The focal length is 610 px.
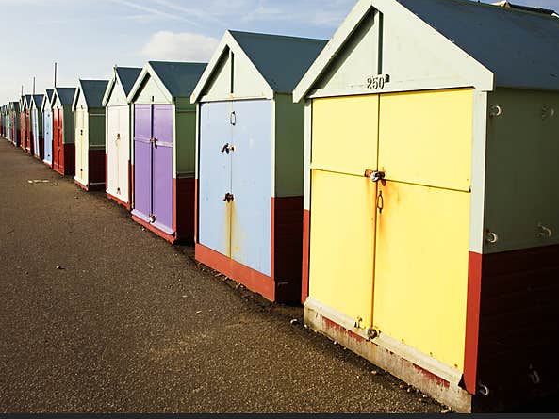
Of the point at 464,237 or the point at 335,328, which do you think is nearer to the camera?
the point at 464,237

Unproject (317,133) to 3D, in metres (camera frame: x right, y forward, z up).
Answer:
(0.37, 5.97, 0.75)

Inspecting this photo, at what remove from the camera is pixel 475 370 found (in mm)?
4285

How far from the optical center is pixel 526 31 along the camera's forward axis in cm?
523

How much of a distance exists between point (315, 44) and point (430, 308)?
4.63 m

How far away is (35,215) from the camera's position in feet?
40.6

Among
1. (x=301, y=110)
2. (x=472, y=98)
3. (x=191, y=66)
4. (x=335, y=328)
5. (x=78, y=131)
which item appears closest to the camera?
(x=472, y=98)

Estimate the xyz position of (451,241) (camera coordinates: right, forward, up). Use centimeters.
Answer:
(122, 444, -22)

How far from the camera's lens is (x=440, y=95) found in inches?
175

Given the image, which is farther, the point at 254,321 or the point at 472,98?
the point at 254,321

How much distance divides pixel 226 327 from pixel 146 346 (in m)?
0.91

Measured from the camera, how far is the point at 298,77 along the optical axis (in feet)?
23.1

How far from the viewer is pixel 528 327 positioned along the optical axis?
449 cm

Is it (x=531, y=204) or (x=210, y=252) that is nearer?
(x=531, y=204)

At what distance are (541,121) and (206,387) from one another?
3128 mm

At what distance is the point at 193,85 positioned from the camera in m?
10.2

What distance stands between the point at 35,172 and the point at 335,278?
58.6 feet

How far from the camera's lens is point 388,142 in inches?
196

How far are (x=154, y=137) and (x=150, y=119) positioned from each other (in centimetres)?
40

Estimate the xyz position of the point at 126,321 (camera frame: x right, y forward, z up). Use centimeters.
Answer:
(-156, 625, -114)

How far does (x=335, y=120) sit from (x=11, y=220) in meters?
8.32

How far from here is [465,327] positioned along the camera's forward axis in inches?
171

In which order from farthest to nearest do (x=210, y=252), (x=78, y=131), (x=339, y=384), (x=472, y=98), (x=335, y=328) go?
(x=78, y=131)
(x=210, y=252)
(x=335, y=328)
(x=339, y=384)
(x=472, y=98)
